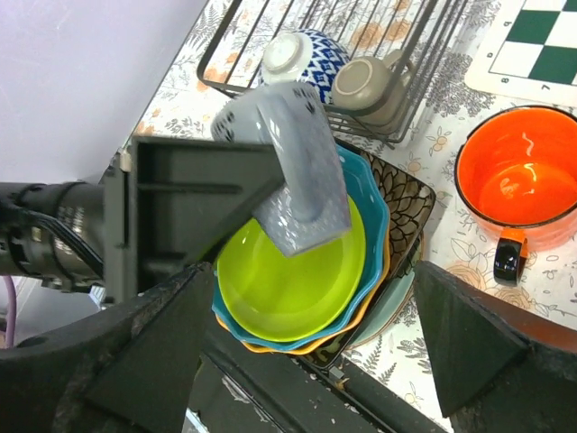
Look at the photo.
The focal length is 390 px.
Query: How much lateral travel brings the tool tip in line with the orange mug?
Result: Right 18.2 cm.
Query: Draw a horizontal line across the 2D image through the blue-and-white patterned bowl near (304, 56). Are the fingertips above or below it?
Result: Below.
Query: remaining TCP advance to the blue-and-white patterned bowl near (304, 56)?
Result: 32.4 cm.
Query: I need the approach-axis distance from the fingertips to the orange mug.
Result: 16.6 cm.
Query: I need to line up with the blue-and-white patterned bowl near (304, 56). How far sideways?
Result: Left 1.1 cm.
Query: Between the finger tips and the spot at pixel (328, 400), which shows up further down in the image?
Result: The spot at pixel (328, 400).
